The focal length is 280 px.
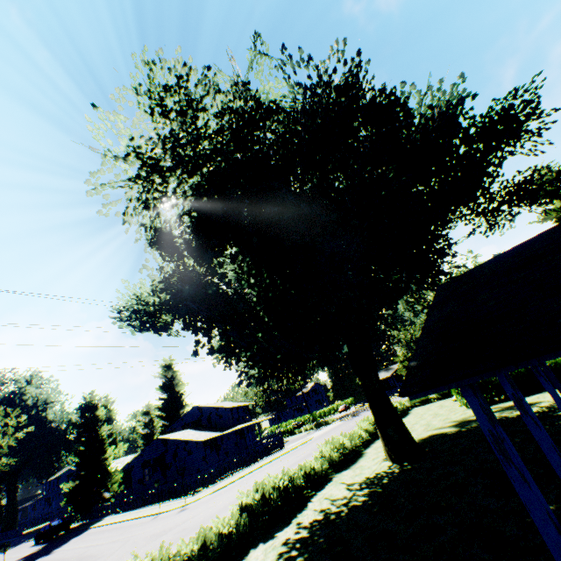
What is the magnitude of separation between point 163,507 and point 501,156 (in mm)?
37733

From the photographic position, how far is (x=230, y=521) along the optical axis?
35.9 ft

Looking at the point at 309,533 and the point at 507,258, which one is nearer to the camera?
the point at 507,258

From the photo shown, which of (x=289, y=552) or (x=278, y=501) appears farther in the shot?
(x=278, y=501)

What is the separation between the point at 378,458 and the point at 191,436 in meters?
30.1

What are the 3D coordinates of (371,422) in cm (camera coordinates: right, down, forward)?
(786, 1235, 2431)

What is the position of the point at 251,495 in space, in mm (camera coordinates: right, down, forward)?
(-1285, 9416, 12273)

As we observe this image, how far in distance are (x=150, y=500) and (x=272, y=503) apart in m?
26.3

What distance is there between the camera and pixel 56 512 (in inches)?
2474

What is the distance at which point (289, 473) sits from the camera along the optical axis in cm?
1446

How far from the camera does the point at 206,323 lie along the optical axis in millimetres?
11961

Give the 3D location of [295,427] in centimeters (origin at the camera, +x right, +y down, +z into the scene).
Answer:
(378, 3615, 6906)

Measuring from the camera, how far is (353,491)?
12570 mm

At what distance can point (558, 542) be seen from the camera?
3193mm

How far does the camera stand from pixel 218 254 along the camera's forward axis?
10.5m

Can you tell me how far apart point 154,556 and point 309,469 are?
9050 mm

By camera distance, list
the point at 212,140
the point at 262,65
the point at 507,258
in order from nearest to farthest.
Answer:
the point at 507,258, the point at 212,140, the point at 262,65

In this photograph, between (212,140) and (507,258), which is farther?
(212,140)

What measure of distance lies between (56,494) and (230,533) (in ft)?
290

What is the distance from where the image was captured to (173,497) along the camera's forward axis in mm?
28109

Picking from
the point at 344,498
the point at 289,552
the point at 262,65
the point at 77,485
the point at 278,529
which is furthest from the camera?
the point at 77,485

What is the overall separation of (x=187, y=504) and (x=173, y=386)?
159 feet

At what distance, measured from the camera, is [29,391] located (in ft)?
196
